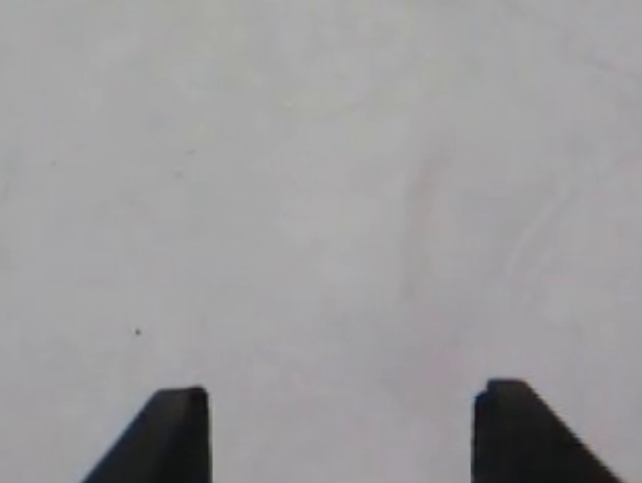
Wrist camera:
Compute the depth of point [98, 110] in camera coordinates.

33.8 centimeters.

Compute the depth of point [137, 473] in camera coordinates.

9.7 centimeters.

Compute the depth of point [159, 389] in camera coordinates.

31.9 centimeters.

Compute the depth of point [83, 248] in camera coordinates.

33.0 centimeters.

